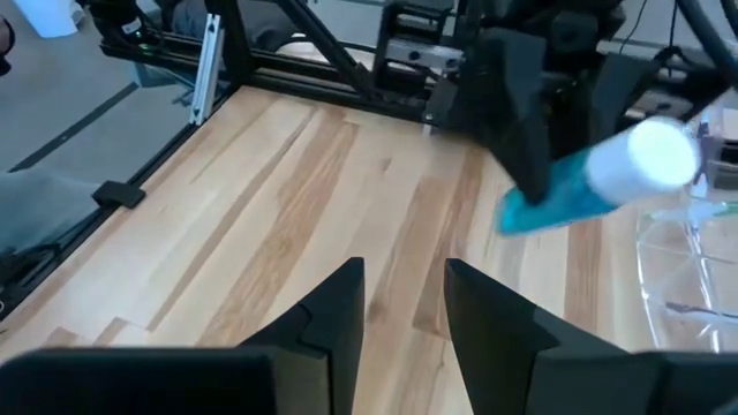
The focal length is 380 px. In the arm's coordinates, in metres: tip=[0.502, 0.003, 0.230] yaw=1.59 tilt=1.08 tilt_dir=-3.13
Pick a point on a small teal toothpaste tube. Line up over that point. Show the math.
Small teal toothpaste tube: at (639, 166)
Spot straight below the gripper: below the image
Error right in the image ≈ 0.068 m
Error up in the image ≈ 0.023 m
Image right, in the arm's axes = (cos(yaw), sin(yaw)) = (cos(1.59), sin(1.59)) = (-0.019, 1.000)
Image up, in the arm's axes = (-sin(yaw), cos(yaw)) = (-1.000, -0.019)
Move = error right × image right + error up × image up = 0.068 × (-0.019, 1.000) + 0.023 × (-1.000, -0.019) = (-0.024, 0.068) m
New position = tip + move = (0.502, 0.003) + (-0.024, 0.068) = (0.478, 0.071) m
Length of the move = √((-0.024)² + 0.068²) = 0.072 m
Lined up already (within 0.02 m)? 0.072 ≥ 0.02, so no
